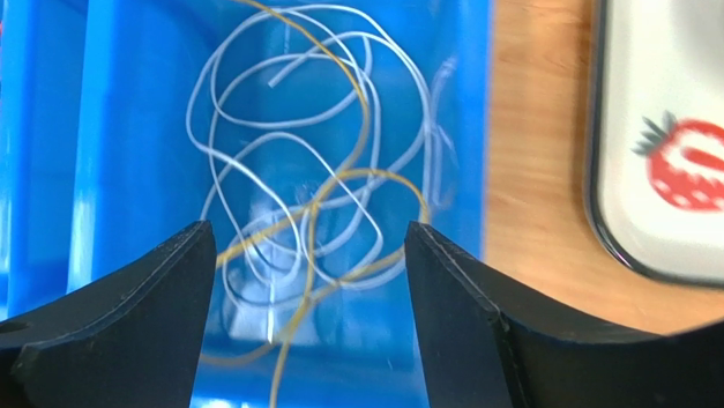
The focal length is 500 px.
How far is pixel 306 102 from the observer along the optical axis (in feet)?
0.93

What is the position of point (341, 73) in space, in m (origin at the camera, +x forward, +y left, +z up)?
(0.283, 0.012, 0.075)

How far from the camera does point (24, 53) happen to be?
0.18m

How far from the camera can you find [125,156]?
0.651 ft

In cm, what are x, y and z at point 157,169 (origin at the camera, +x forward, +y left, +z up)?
(22.7, 9.7, 1.6)

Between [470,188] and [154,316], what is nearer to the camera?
[154,316]

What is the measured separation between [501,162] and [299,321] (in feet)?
0.47

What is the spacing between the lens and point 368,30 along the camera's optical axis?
28.0 cm

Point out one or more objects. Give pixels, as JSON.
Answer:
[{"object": "yellow-orange wire", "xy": [338, 179]}]

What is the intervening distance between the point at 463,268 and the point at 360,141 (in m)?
0.18

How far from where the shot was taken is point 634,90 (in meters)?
0.27

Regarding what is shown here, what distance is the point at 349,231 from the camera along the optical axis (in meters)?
0.28

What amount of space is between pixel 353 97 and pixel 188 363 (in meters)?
0.20

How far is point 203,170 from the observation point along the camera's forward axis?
0.926ft

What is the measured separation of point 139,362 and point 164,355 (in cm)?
1.4

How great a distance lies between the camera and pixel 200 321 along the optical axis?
12.8cm

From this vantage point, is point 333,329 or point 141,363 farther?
point 333,329

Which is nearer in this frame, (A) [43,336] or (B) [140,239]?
(A) [43,336]
